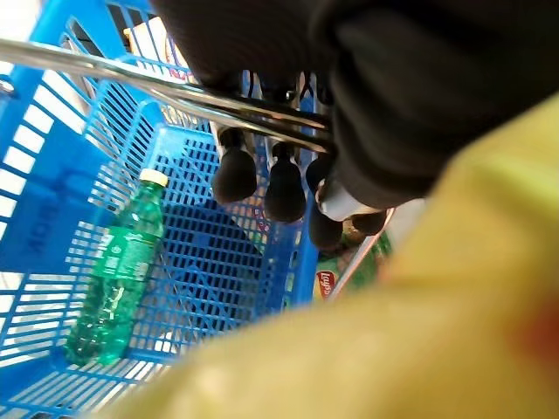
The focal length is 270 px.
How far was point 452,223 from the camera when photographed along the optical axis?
65 millimetres

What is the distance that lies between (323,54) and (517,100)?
4.0cm

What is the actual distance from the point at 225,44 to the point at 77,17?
0.882ft

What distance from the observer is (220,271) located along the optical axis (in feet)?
1.26

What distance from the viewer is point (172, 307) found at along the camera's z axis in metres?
0.36

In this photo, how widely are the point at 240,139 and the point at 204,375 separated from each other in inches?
3.85

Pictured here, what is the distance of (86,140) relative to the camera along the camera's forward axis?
0.900 feet

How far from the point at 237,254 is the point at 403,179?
0.34m

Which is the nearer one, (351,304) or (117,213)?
(351,304)

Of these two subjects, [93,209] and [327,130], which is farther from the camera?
[93,209]

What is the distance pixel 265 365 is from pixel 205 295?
33.0 centimetres

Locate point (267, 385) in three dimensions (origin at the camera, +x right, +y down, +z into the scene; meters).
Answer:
(-0.004, 0.035, 0.060)

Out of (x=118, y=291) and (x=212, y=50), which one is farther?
(x=118, y=291)

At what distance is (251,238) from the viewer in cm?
40.0

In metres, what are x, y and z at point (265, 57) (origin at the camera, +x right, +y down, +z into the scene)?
(-0.005, -0.043, 0.071)

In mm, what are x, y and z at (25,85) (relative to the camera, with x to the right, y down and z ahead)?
(-193, -104, 201)

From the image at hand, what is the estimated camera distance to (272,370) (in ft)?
0.20

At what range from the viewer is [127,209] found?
1.069 feet

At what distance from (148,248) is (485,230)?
335 millimetres

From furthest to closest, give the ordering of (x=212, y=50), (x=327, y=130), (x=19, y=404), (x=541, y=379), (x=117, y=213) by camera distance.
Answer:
(x=117, y=213), (x=19, y=404), (x=327, y=130), (x=212, y=50), (x=541, y=379)

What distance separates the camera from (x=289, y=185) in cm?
12.7

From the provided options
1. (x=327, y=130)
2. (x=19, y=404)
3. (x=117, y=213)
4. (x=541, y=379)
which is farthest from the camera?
(x=117, y=213)

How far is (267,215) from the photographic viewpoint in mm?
129
